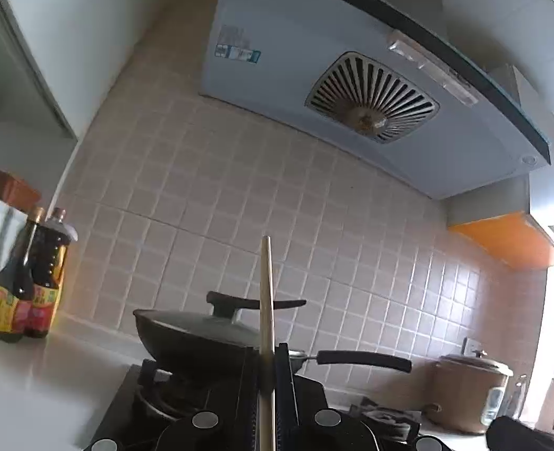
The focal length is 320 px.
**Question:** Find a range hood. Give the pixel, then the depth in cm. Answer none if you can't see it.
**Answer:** (348, 86), 77 centimetres

